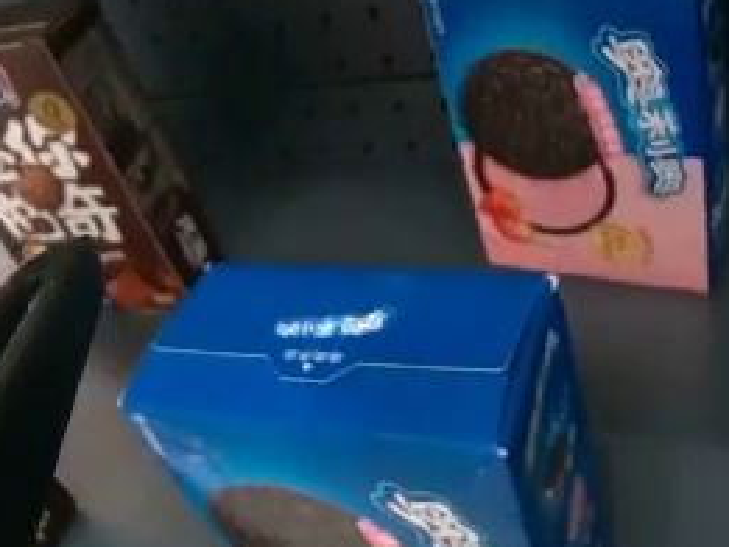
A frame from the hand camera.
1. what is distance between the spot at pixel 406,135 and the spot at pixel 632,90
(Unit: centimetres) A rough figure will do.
17 cm
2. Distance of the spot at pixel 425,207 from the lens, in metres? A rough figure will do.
0.46 m
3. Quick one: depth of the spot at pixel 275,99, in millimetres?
481 mm
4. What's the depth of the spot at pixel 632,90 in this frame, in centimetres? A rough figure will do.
31 cm
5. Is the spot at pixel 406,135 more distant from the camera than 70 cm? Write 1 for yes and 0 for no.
0
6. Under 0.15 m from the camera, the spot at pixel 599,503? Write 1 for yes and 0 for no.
0
